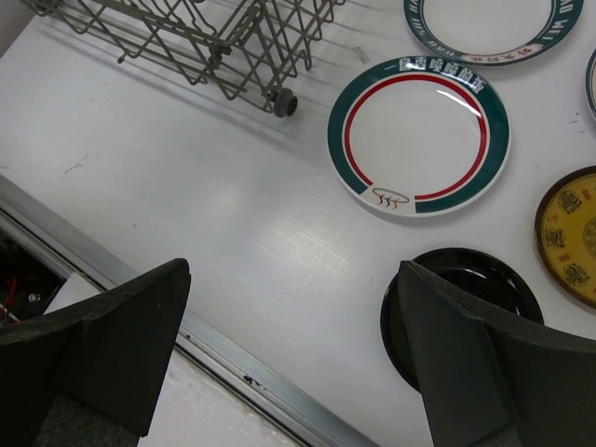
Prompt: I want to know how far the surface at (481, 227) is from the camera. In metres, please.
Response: 0.39 m

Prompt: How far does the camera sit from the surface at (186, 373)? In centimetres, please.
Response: 40 cm

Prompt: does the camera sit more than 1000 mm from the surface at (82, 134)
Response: No

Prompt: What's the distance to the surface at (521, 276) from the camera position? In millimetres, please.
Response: 366 mm

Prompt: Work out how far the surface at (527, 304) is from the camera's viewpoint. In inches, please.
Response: 14 in

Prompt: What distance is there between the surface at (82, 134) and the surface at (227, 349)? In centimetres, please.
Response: 38 cm

